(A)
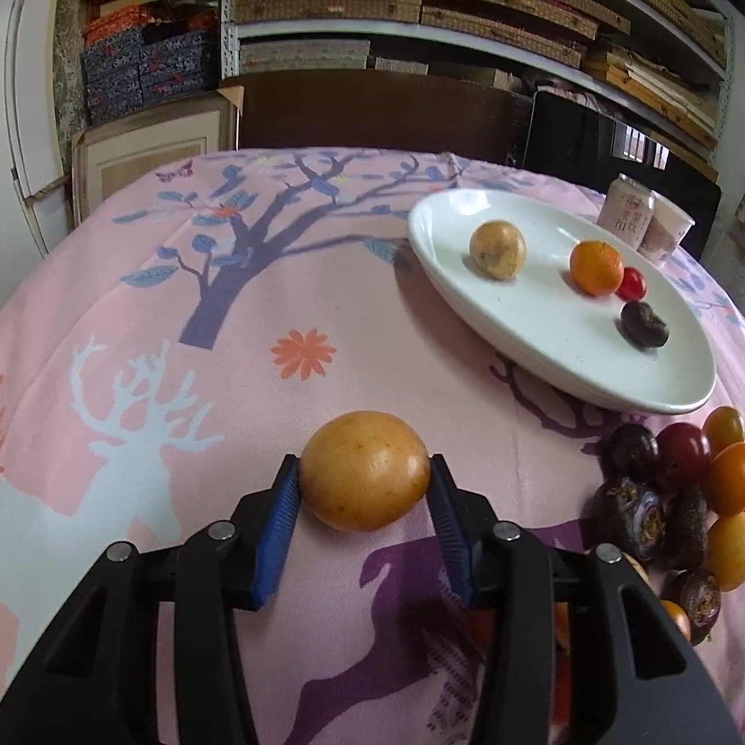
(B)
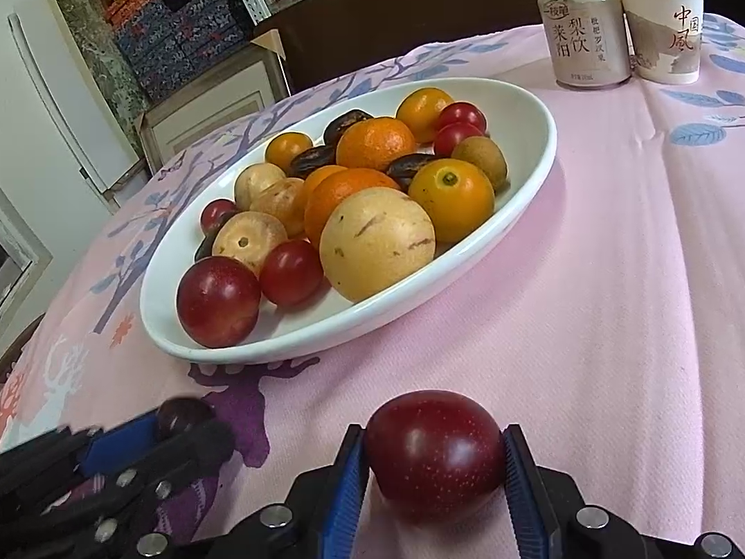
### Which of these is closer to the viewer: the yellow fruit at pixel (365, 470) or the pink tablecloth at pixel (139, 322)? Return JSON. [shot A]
{"answer": "yellow fruit"}

